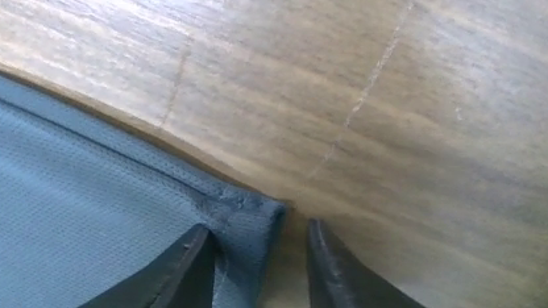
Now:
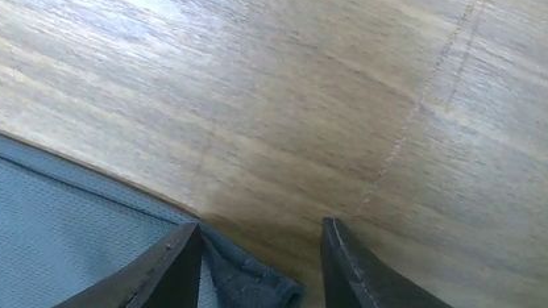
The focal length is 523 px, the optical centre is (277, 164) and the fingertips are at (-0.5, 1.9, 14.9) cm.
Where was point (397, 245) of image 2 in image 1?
[388, 157]
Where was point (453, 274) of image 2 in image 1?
[448, 187]
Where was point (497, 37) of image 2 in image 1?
out of view
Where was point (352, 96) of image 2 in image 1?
out of view
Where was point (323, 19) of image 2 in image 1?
out of view
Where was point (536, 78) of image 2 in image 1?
out of view
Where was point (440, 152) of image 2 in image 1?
[435, 54]
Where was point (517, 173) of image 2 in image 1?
[517, 76]
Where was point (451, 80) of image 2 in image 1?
out of view
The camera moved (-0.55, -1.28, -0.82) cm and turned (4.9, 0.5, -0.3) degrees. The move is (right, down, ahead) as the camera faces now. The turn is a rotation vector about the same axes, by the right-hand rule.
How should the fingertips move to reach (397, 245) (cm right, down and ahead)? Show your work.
Match in image 1: (388, 157)
Lens distortion: small
With the camera's turn undone = (388, 157) rotated by (-4.9, -0.5, 0.3) degrees = (383, 202)
Parallax in y = 202 − 245 = -43 px
Pixels from centre = 202 − 164 = 38 px
Depth = (focal length × move down − pixels from centre × move ahead) / parallax = (523 × (-1.28) − 38 × (-0.82)) / (-43) = (-669.44 − (-31.16)) / (-43) = -638.28 / (-43) = 14.8 cm
Right of the camera = (x − centre x) × depth / focal length = (397 − 277) × 14.8 / 523 = 3.4 cm
Down from the camera = (y − centre y) × depth / focal length = (245 − 164) × 14.8 / 523 = 2.3 cm
From the fingertips = (right, down, depth) − fingertips = (3.4, 2.3, 14.8) − (-0.5, 1.9, 14.9) = (3.9, 0.4, -0.1) cm
Would the fingertips close on that exact spot? maybe
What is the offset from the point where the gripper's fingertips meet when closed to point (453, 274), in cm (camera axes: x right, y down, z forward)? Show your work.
Match in image 1: (448, 187)
Lens distortion: small
With the camera's turn undone = (448, 187) rotated by (-4.9, -0.5, 0.3) degrees = (444, 233)
Parallax in y = 233 − 274 = -41 px
Pixels from centre = 233 − 164 = 69 px
Depth = (focal length × move down − pixels from centre × move ahead) / parallax = (523 × (-1.28) − 69 × (-0.82)) / (-41) = (-669.44 − (-56.58)) / (-41) = -612.86 / (-41) = 14.9 cm
Right of the camera = (x − centre x) × depth / focal length = (453 − 277) × 14.9 / 523 = 5.0 cm
Down from the camera = (y − centre y) × depth / focal length = (274 − 164) × 14.9 / 523 = 3.1 cm
From the fingertips = (right, down, depth) − fingertips = (5.0, 3.1, 14.9) − (-0.5, 1.9, 14.9) = (5.5, 1.2, 0.0) cm
Would the fingertips close on that exact spot? no
